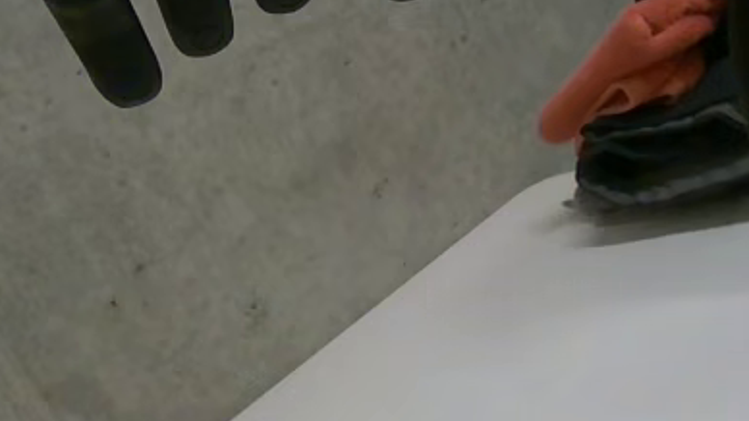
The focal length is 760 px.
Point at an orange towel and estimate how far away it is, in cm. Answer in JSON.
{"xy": [647, 58], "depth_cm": 56.8}
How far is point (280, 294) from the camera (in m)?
0.774
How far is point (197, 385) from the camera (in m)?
0.710
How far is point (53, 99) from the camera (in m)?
0.654
